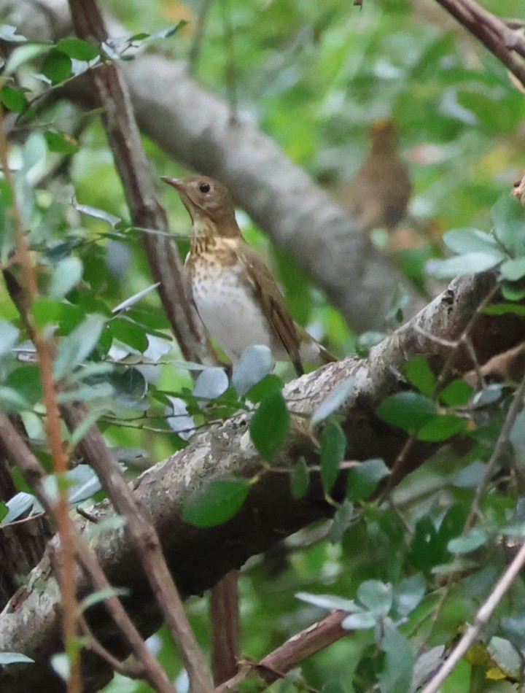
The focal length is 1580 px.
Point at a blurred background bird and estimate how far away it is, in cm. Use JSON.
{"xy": [379, 182], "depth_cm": 137.6}
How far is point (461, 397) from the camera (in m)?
0.774
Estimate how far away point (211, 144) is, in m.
1.469
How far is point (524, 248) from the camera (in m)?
0.754
